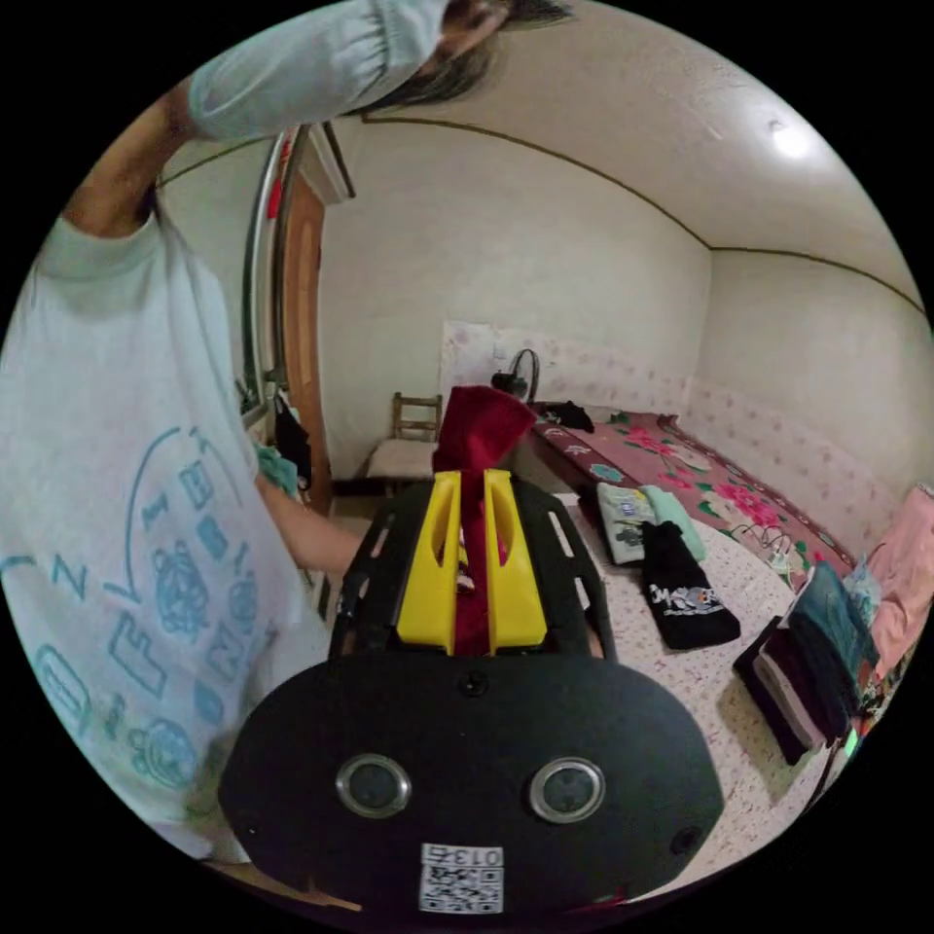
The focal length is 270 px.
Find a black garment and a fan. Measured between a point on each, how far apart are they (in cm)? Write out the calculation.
Black garment: pixel (562, 413), depth ≈ 170.0 cm
Fan: pixel (520, 380), depth ≈ 133.2 cm
Difference across the image ≈ 35.9 cm
Depth difference = 170.0 - 133.2 = 36.8 cm
Distance = sqrt(difference across the image^2 + depth difference^2) = sqrt(35.9^2 + 36.8^2) = 51.4 cm
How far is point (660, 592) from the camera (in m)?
0.47
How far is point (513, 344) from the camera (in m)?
1.56
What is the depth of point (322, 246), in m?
1.03
